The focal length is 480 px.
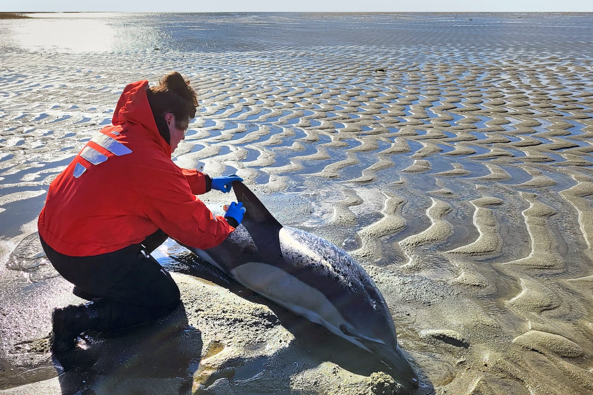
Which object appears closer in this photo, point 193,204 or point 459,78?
point 193,204

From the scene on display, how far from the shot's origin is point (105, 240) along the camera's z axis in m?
2.83

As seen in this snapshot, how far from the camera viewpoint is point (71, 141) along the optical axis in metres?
6.83

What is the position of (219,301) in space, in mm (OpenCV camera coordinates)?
(-556, 749, 3472)

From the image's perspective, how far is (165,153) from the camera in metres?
3.05

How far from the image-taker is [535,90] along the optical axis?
10.9m

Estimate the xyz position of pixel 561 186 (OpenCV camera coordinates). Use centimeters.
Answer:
(301, -13, 548)

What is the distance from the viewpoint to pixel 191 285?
12.0 feet

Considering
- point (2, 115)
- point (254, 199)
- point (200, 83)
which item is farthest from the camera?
point (200, 83)

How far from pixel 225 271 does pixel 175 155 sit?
9.89 ft

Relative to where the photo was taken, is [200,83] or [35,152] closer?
[35,152]

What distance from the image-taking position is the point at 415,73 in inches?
529

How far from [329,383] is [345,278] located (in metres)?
0.78

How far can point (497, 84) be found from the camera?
11.7 m

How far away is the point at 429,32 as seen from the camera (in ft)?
96.7

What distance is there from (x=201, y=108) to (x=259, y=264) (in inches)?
244

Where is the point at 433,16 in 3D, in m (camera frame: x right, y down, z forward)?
(18.89, -24.97, 66.40)

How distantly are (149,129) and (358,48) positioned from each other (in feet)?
62.0

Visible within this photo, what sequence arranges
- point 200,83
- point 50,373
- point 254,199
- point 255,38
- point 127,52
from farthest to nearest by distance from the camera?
point 255,38 > point 127,52 > point 200,83 > point 254,199 > point 50,373

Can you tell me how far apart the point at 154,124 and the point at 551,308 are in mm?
2958

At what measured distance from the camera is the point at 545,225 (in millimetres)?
4594

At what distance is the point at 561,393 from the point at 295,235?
1983 mm

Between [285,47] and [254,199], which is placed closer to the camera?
[254,199]
